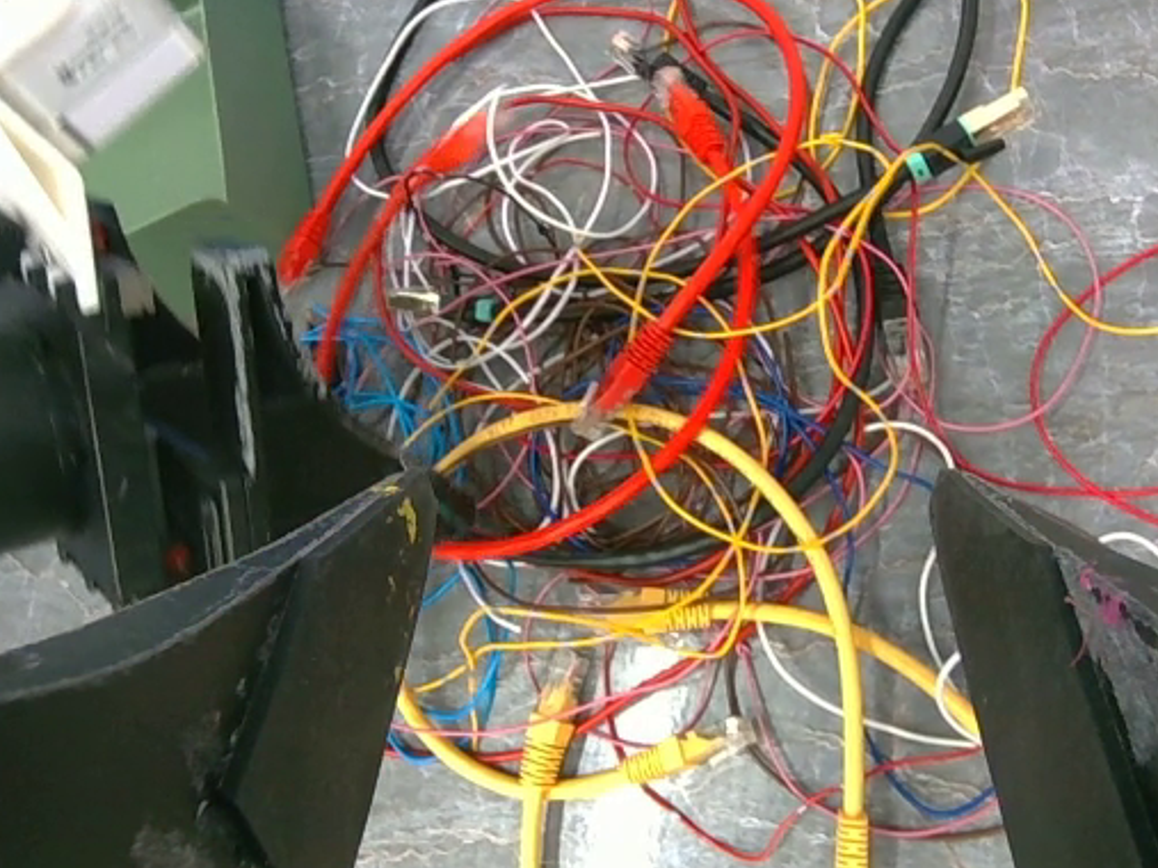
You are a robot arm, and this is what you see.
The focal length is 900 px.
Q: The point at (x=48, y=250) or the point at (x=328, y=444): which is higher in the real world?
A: the point at (x=48, y=250)
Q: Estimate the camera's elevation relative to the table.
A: 30.2cm
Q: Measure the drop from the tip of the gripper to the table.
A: 16.0cm
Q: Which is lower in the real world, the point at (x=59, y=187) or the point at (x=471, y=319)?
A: the point at (x=471, y=319)
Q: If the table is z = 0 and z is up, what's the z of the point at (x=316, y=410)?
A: 12.2cm
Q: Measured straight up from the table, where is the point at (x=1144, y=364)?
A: 0.0cm
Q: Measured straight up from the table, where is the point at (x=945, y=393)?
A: 0.0cm
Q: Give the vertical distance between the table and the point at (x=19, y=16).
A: 19.7cm
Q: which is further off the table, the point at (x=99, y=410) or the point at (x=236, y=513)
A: the point at (x=99, y=410)
